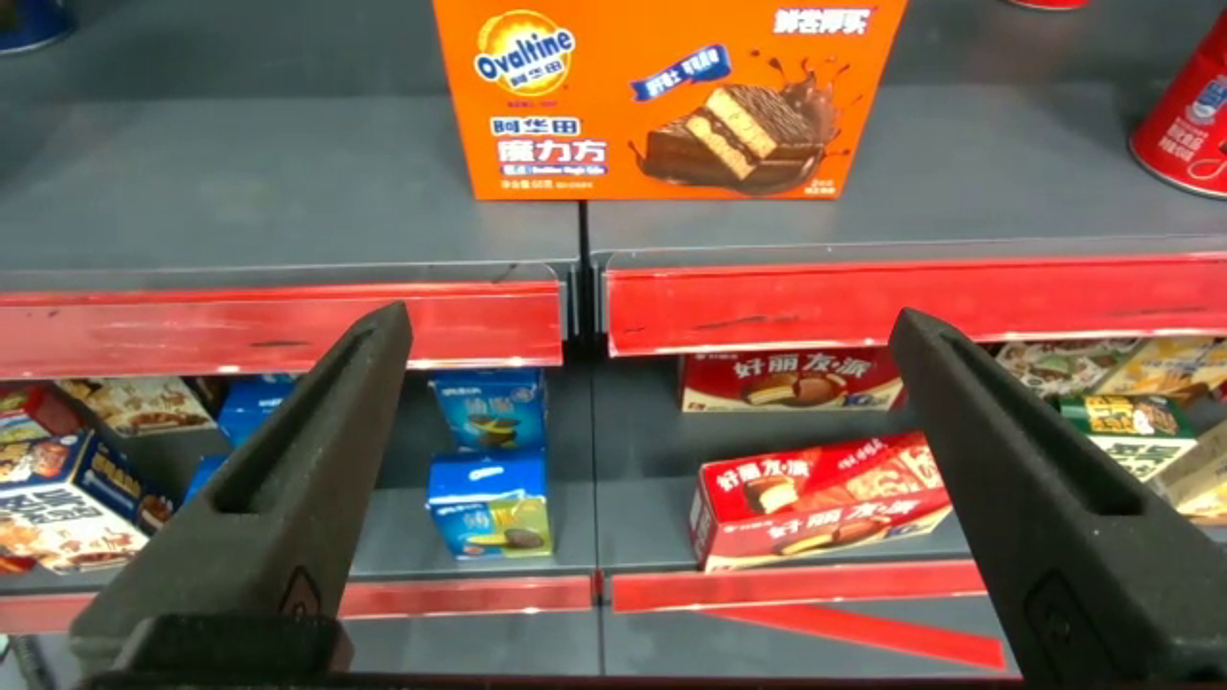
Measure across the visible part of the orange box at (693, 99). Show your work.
Physical size ~ 17.5 cm
Edge pixels: (455, 99), (871, 99)
Size in the image = 871 - 455 = 416 px
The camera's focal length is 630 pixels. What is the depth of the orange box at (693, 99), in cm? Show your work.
Depth = focal length * physical size / size in the image = 630 * 17.5 / 416 = 26.5 cm
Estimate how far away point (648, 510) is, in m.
0.631
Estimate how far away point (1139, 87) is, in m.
0.363
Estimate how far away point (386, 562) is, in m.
0.597
